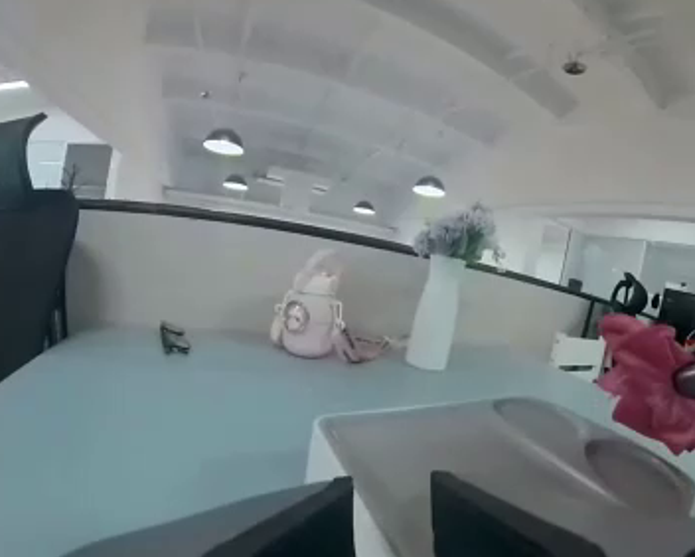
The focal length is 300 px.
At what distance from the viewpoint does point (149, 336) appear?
51.8 centimetres

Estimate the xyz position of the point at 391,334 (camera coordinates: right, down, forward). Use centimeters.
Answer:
(11.6, 14.7, 76.1)

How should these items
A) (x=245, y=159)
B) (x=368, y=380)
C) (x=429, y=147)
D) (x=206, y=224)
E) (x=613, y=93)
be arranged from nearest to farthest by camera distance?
(x=368, y=380)
(x=206, y=224)
(x=613, y=93)
(x=429, y=147)
(x=245, y=159)

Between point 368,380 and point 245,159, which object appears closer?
point 368,380

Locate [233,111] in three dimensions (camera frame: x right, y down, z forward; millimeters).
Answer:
(-1876, -2745, 4574)

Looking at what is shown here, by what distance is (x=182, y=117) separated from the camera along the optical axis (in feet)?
15.208

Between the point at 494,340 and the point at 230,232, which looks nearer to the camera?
the point at 230,232

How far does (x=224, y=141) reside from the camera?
3.566 m

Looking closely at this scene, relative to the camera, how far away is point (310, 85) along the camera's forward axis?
13.045 feet

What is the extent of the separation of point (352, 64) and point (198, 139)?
3211 millimetres

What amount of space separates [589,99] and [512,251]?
8.113 ft

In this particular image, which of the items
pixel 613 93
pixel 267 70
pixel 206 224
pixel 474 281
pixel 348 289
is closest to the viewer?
pixel 206 224

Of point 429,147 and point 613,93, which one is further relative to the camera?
point 429,147

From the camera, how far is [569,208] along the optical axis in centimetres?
319.5

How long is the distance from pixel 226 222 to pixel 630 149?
13.822ft

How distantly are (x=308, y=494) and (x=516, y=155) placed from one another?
501.2 cm

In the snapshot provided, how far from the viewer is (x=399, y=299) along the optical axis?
0.757 m

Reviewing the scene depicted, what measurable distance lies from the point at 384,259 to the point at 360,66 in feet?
12.797

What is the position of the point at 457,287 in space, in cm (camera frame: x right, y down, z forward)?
(22.5, 1.5, 58.5)

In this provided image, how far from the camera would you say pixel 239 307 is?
0.637 metres

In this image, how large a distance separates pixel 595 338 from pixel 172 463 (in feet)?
4.970

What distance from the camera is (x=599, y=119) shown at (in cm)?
283.6

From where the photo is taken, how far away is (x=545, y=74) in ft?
9.177
